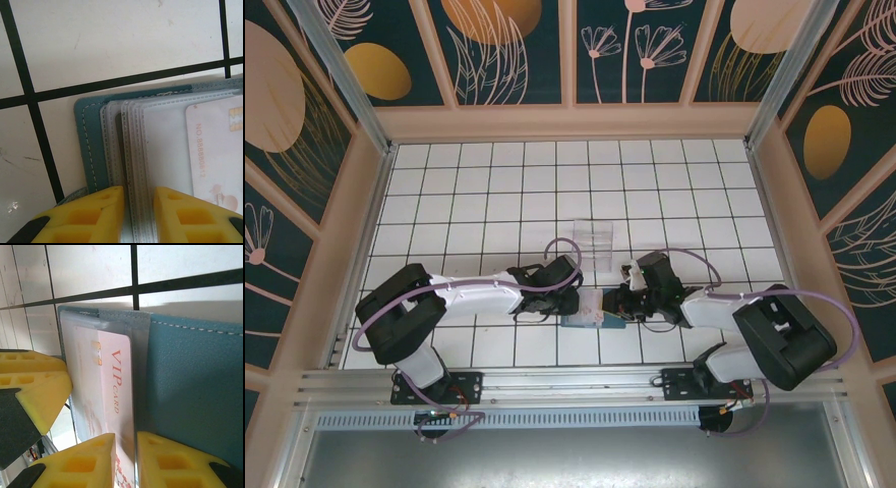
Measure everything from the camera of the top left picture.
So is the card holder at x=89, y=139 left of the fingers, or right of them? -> Left
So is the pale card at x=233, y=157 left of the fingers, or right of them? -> Right
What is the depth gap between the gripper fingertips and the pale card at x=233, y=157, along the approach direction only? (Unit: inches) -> 0.6 inches
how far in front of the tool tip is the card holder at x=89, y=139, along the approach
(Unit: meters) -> 0.006 meters
